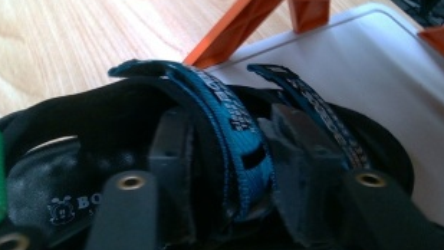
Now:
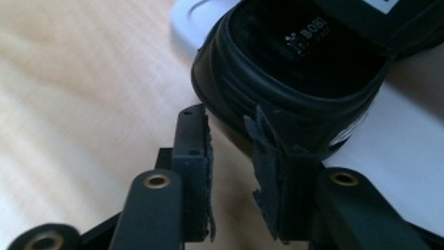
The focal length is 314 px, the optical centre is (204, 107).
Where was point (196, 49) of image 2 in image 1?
hidden
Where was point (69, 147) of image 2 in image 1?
hidden
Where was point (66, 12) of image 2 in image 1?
[59, 70]
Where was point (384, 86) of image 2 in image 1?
hidden
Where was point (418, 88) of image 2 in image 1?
hidden
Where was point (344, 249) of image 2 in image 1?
on the gripper
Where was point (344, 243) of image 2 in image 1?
on the gripper
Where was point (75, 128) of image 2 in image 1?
hidden
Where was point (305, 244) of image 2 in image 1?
out of view
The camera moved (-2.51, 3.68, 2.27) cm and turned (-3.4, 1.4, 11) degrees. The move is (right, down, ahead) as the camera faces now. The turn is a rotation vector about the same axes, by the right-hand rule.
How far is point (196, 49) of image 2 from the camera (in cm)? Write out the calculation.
Match in image 1: hidden, so can't triangulate
Depth by eye ≈ 15.7 cm
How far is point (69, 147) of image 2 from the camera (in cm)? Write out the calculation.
Match in image 1: hidden, so can't triangulate
Depth by eye ≈ 13.2 cm
